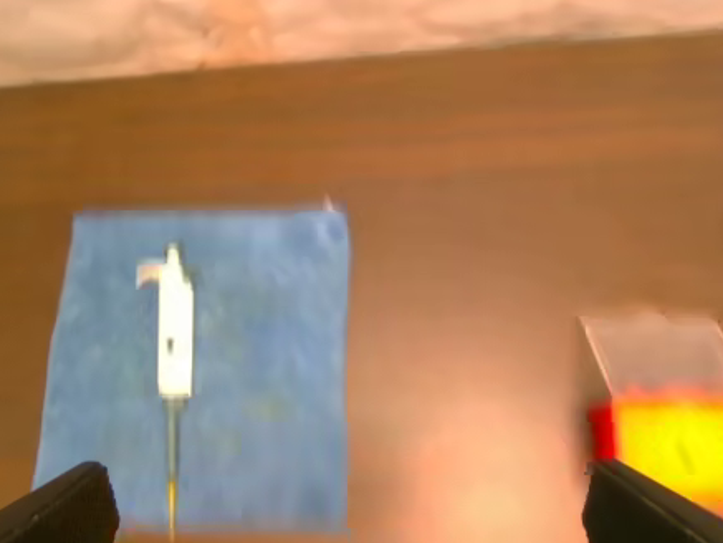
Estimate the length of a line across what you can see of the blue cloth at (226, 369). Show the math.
Real size ~ 28.8 cm
Opposite edges: (48, 367), (341, 371)
Apparent size = sqrt((341 - 48)**2 + (371 - 367)**2) = 293 px
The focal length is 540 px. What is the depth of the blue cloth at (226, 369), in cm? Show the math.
Depth = focal length * real size / apparent size = 540 * 28.8 / 293 = 53.1 cm
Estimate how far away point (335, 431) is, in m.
0.499
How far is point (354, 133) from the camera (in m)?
0.581
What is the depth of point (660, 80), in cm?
58.1
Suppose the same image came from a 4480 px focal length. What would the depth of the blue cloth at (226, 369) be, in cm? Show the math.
Depth = focal length * real size / apparent size = 4480 * 28.8 / 293 = 440.4 cm
